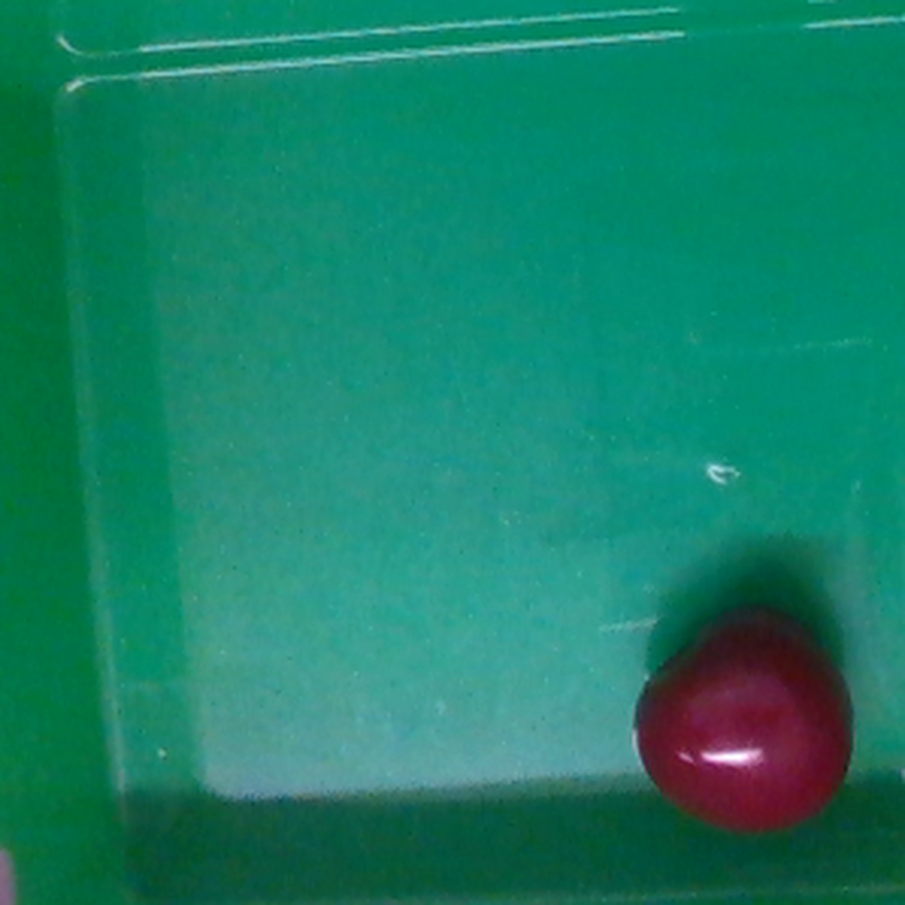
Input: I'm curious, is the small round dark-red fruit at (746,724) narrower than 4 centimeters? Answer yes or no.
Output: No
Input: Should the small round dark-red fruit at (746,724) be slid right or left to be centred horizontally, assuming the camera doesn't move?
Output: left
